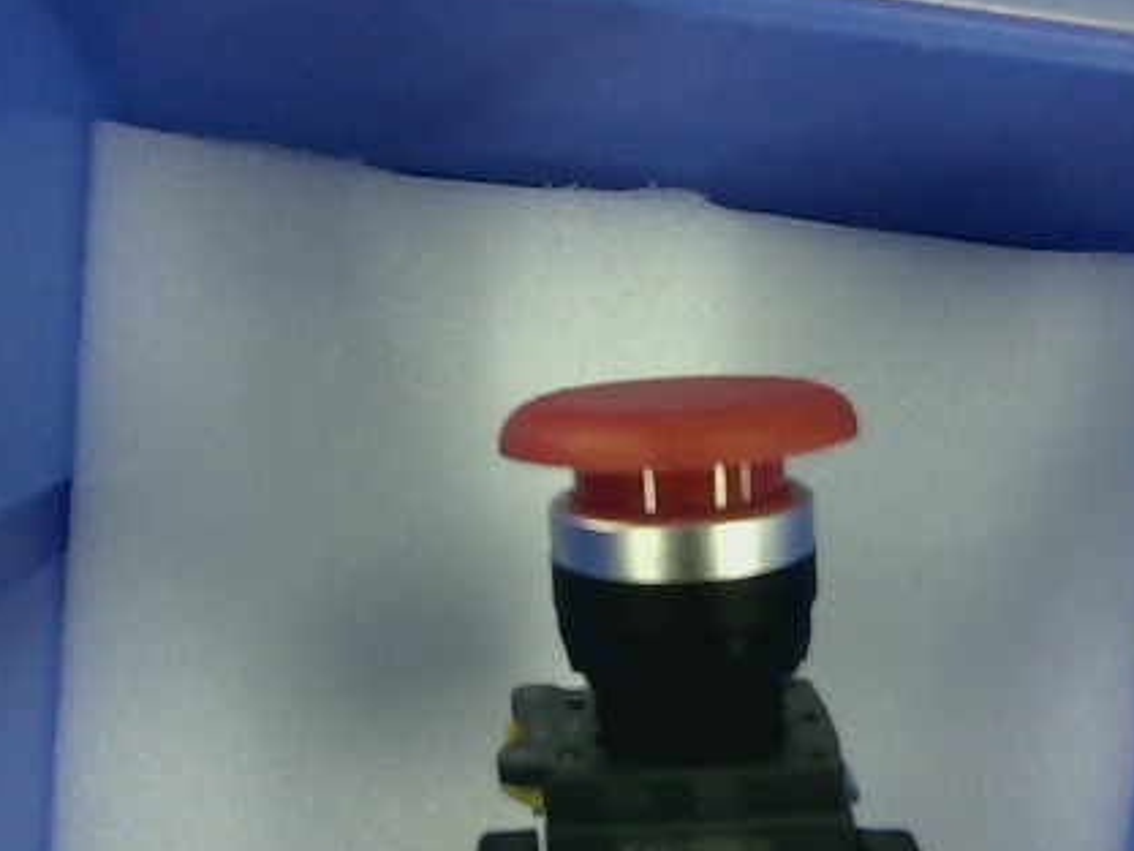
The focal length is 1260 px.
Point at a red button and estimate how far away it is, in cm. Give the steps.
Position in the image: (678, 447)
Endpoints: (515, 458), (847, 438)
Apparent span = √((847 − 515)² + (458 − 438)²) = 333 px
Physical span ≈ 3.6 cm
Depth = focal length × physical span ÷ apparent span = 1260 × 3.6 ÷ 333 = 13.6 cm
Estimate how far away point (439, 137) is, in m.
0.183
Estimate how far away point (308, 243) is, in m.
0.188
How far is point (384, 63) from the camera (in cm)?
16.7
